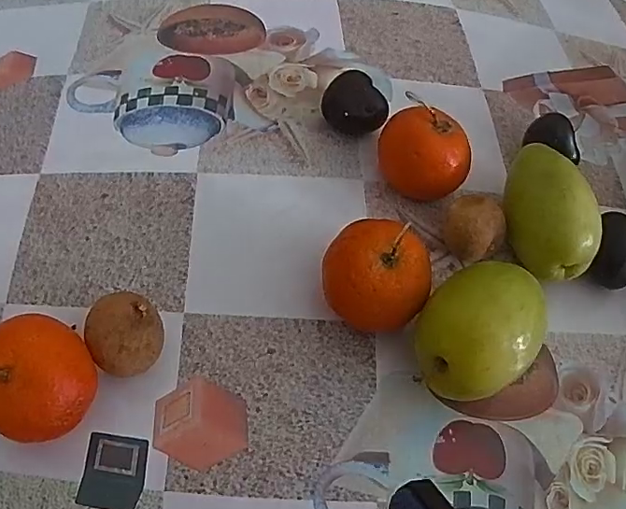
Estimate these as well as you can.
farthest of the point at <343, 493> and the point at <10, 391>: point at <343, 493>
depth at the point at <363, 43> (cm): 27
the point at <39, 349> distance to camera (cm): 15
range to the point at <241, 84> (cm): 25
